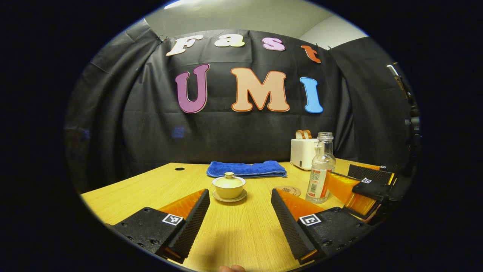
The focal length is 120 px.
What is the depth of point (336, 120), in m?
0.657
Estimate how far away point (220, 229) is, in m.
0.156
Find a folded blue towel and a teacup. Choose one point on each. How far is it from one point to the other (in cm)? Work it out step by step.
Folded blue towel: at (247, 169), depth ≈ 46.4 cm
Teacup: at (229, 187), depth ≈ 25.6 cm
Offset in the image plane ≈ 5.3 cm
Depth offset = 46.4 − 25.6 = 20.8 cm
Distance = √(offset in the image plane² + depth offset²) = √(5.3² + 20.8²) = 21.5 cm
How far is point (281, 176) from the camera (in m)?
0.446
